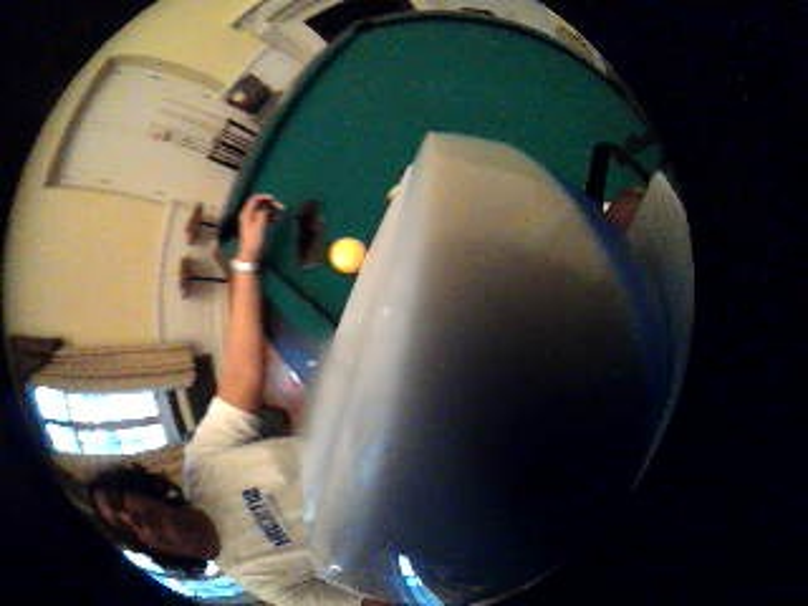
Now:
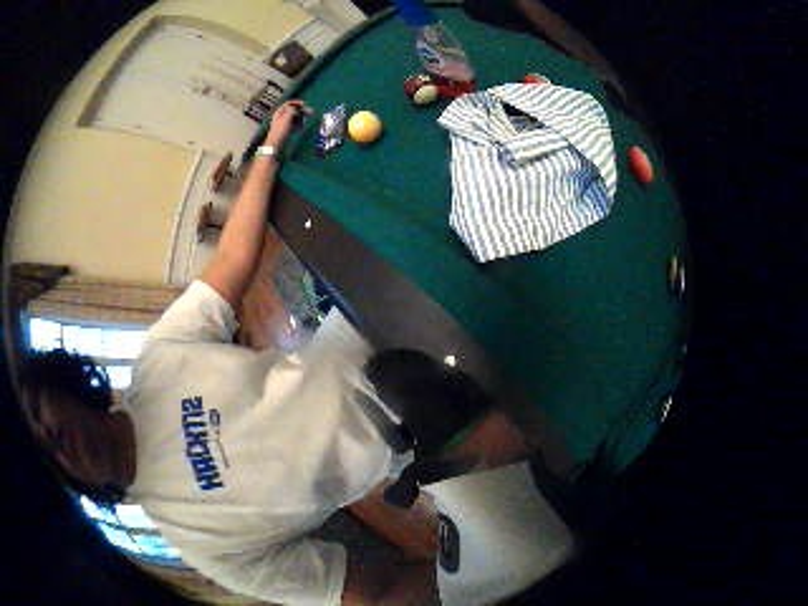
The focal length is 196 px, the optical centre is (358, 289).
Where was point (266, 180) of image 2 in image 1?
[255, 301]
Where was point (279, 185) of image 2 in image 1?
[267, 302]
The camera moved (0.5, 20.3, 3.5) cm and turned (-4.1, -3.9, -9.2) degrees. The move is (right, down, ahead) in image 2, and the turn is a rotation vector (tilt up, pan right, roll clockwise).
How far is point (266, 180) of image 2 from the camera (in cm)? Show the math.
Match in image 1: (255, 301)
Lens distortion: too large to triangulate
Estimated depth ≈ 36.0 cm
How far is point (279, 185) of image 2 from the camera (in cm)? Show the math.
Match in image 1: (267, 302)
Lens distortion: too large to triangulate
Estimated depth ≈ 40.1 cm
